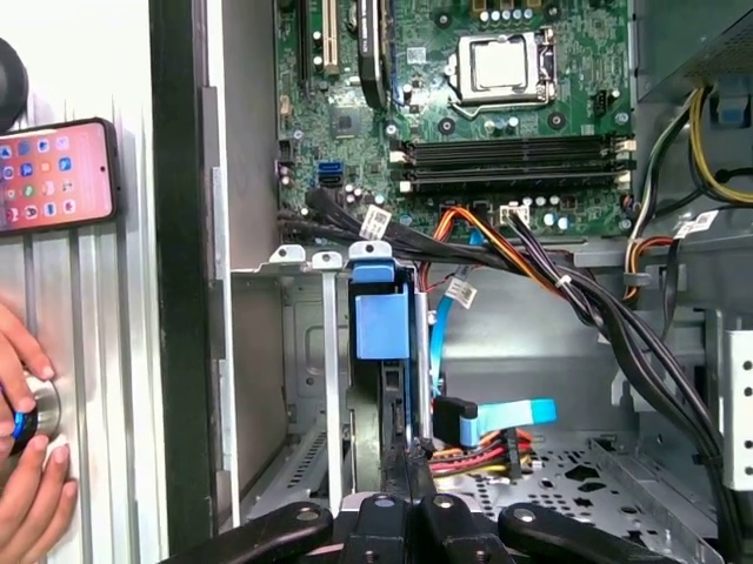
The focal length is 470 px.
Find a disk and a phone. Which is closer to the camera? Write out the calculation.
Disk: pixel (379, 341), depth ≈ 18.9 cm
Phone: pixel (59, 175), depth ≈ 35.4 cm
Depths: 18.9 < 35.4
Answer: disk
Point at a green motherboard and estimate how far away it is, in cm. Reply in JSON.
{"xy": [471, 106], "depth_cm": 32.3}
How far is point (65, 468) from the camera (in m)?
0.366
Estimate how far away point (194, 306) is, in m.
0.178
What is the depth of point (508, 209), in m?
0.300
